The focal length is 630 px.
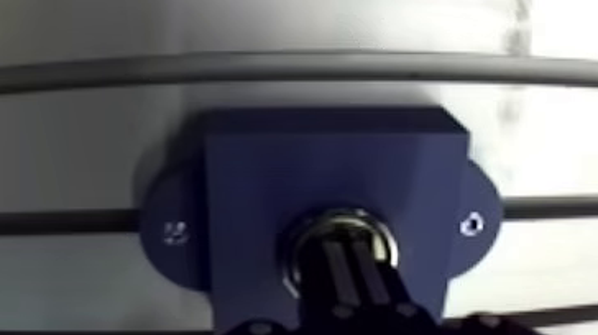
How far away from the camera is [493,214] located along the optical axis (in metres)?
0.203

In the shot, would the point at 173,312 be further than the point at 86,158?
Yes

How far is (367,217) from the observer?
17.9 cm

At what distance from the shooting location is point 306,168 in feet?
0.575

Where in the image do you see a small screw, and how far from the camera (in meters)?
(178, 234), 0.193 meters

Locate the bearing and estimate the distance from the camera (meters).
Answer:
(337, 217), 0.177 meters

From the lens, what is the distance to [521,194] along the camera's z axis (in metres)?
0.213

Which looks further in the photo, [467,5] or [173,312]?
[173,312]

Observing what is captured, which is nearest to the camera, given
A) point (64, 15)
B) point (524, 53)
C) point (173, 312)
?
point (64, 15)

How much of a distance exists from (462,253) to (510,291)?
0.040 m

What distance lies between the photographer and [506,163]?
8.17 inches

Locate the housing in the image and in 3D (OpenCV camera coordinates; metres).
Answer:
[255, 188], at (-0.012, 0.006, 0.176)

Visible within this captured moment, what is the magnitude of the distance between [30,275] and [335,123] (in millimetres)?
118

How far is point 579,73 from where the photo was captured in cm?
20.3

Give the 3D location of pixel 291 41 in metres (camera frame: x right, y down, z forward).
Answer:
(-0.002, -0.037, 0.184)

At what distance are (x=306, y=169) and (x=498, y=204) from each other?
0.071 metres

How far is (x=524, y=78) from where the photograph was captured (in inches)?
7.93

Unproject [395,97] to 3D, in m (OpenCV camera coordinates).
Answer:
(0.030, -0.022, 0.194)

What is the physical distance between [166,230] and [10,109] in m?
0.063

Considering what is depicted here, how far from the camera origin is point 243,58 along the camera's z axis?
18.9 centimetres
